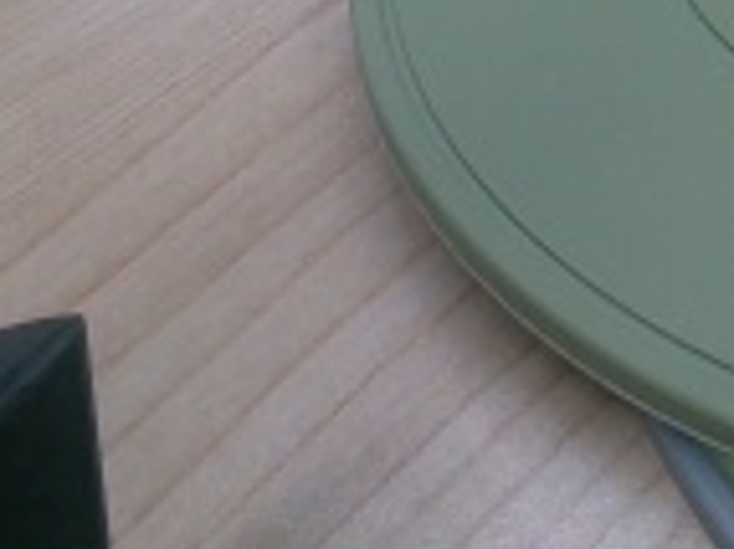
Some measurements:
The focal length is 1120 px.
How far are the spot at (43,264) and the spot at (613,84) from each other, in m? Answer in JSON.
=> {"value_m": 0.073}
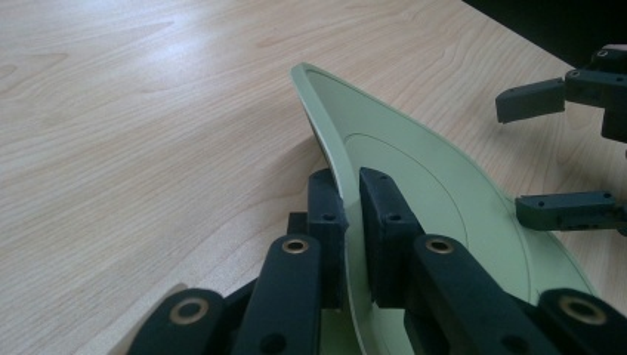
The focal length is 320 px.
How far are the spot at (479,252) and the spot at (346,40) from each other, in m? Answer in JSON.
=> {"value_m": 0.196}
